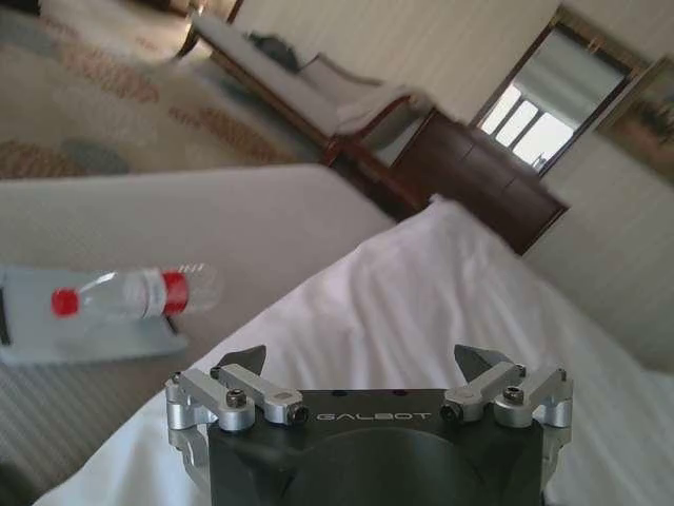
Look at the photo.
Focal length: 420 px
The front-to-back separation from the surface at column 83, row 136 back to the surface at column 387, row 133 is 1.41 m.
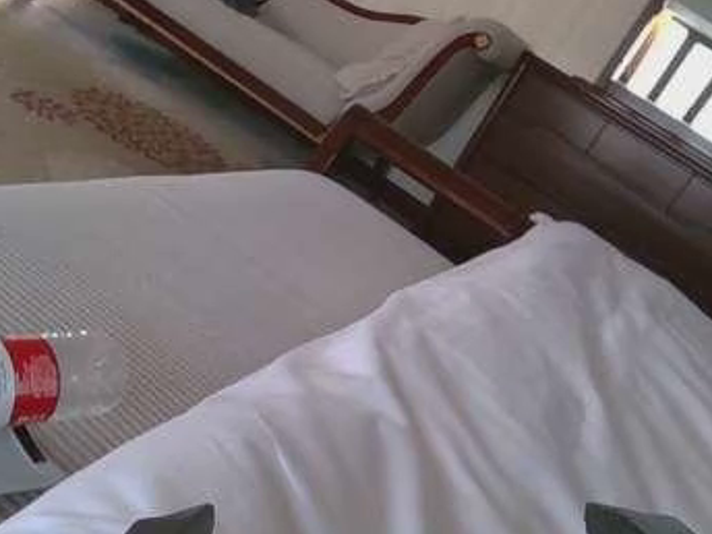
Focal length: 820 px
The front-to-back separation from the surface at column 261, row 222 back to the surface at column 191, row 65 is 2.62 m.
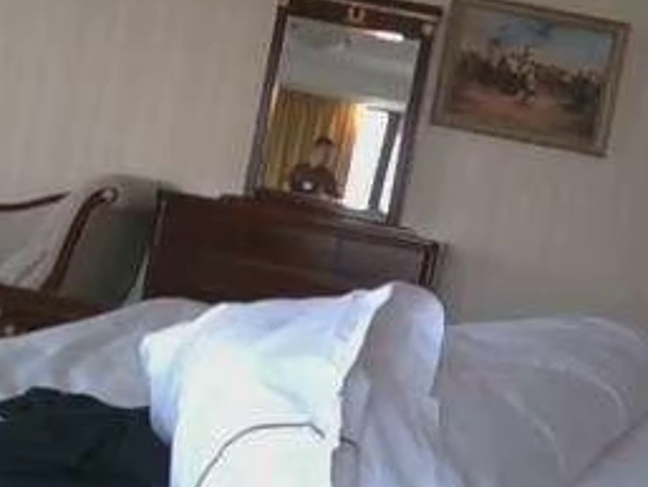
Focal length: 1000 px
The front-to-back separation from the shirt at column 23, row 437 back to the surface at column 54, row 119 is 3.73 m.
